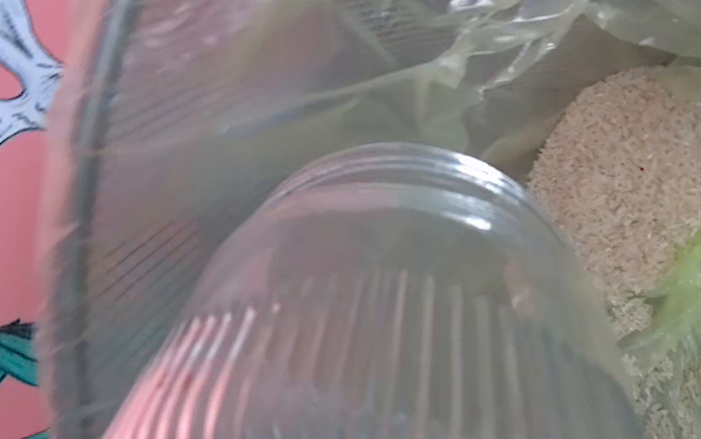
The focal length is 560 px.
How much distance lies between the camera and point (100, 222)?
143 mm

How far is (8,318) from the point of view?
1.307 feet

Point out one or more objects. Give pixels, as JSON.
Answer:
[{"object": "clear ribbed jar", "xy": [366, 407]}]

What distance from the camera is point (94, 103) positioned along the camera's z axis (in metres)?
0.139

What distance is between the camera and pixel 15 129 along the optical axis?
13.35 inches

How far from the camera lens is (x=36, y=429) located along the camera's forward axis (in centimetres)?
46.6

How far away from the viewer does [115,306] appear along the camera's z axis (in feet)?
0.476

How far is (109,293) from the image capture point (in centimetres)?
14.4

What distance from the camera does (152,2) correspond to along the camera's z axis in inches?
5.34
